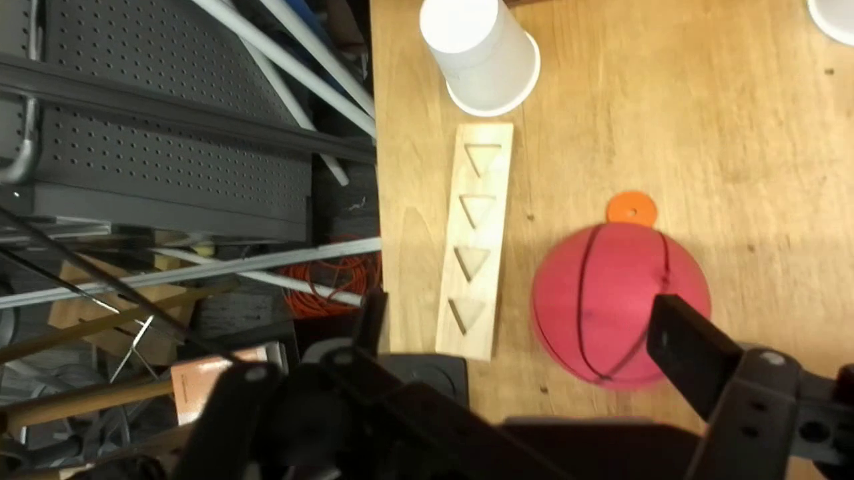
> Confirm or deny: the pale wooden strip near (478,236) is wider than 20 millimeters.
yes
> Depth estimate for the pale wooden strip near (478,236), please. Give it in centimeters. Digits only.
43.9
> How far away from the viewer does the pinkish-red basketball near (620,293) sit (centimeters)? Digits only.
36.5
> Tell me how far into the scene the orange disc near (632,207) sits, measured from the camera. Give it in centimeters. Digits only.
39.7
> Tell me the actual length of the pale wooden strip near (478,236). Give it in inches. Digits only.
8.3
